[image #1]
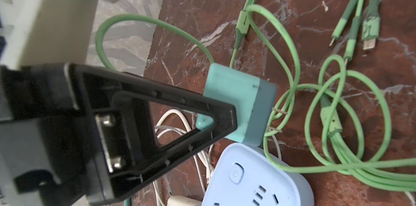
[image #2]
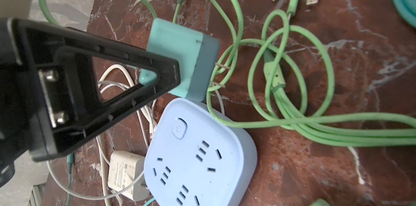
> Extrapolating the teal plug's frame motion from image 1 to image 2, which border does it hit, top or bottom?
Top.
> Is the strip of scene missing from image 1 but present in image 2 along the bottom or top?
Bottom.
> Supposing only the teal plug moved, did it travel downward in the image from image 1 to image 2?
No.
